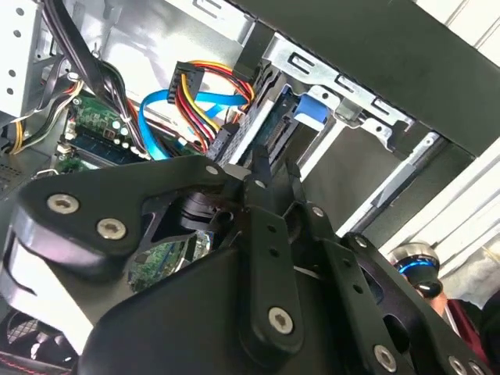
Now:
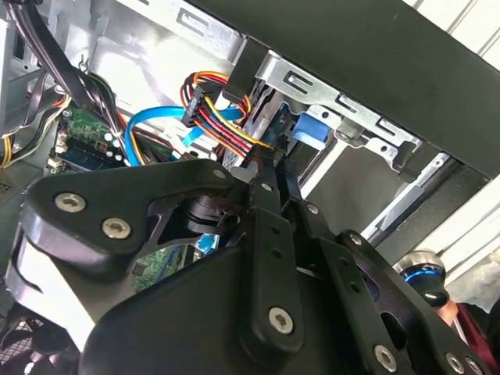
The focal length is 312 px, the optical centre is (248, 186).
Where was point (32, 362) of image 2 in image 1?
[38, 342]
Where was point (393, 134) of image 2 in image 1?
[387, 114]
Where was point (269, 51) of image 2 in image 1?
[275, 34]
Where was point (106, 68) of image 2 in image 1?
[115, 58]
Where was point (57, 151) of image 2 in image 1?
[67, 137]
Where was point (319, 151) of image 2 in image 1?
[318, 132]
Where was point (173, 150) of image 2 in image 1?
[180, 137]
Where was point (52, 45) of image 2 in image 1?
[73, 31]
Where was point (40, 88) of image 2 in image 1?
[55, 74]
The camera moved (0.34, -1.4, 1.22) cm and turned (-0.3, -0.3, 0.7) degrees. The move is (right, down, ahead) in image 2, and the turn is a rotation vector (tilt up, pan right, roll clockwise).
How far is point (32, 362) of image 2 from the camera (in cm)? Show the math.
Match in image 1: (38, 342)
Lens distortion: small
Corrected for the turn = (38, 342) rotated by (0.3, 0.3, -0.7) degrees = (43, 342)
Shift in y = 342 − 362 = -20 px
Pixels from centre = 342 − 186 = 156 px
Depth = (focal length × move down − pixels from centre × move ahead) ÷ shift = (312 × (-1.4) − 156 × 1.22) ÷ (-20) = (-436.8 − 190.32) ÷ (-20) = -627.12 ÷ (-20) = 31.4 cm
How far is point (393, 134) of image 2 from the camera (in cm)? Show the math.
Match in image 1: (387, 114)
Lens distortion: small
Corrected for the turn = (387, 114) rotated by (0.3, 0.3, -0.7) degrees = (388, 110)
Shift in y = 110 − 134 = -24 px
Pixels from centre = 110 − 186 = -76 px
Depth = (focal length × move down − pixels from centre × move ahead) ÷ shift = (312 × (-1.4) − (-76) × 1.22) ÷ (-24) = (-436.8 − (-92.72)) ÷ (-24) = -344.08 ÷ (-24) = 14.3 cm
